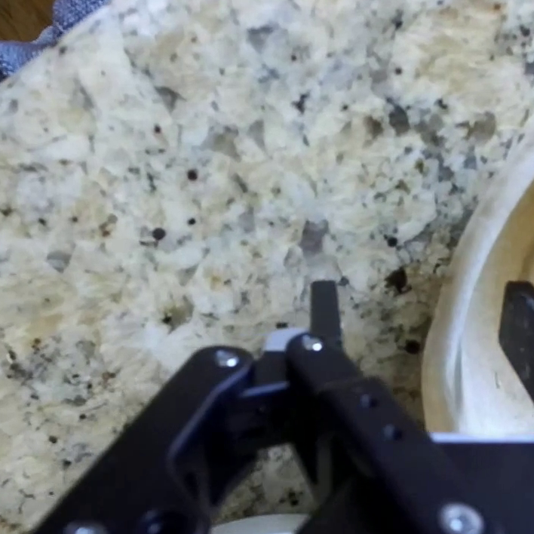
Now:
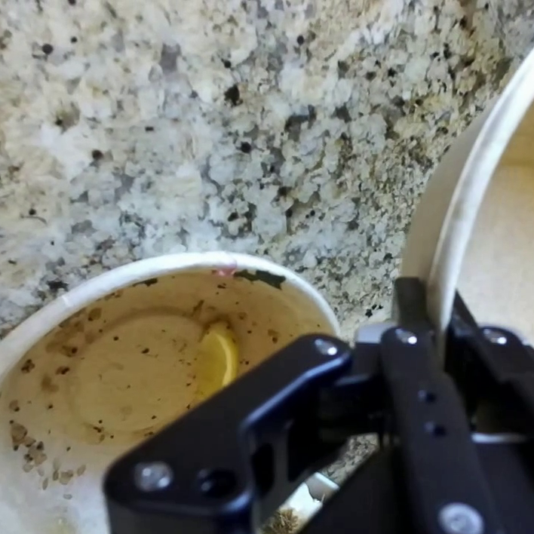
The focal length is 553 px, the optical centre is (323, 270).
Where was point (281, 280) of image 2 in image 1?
out of view
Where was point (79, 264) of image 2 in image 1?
hidden
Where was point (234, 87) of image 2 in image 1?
[401, 269]
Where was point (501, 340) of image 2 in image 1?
moved
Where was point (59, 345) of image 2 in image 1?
out of view
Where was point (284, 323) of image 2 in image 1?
out of view
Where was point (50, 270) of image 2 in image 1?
hidden
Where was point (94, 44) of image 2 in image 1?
[217, 225]
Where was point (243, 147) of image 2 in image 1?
[410, 346]
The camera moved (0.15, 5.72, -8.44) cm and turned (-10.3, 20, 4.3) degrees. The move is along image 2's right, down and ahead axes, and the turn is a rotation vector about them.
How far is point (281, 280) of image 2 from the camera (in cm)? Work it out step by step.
Same point in image 1: out of view, so can't triangulate
Depth by eye ≈ 27.5 cm
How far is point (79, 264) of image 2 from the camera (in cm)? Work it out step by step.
Same point in image 1: hidden, so can't triangulate
Depth by eye ≈ 27.9 cm
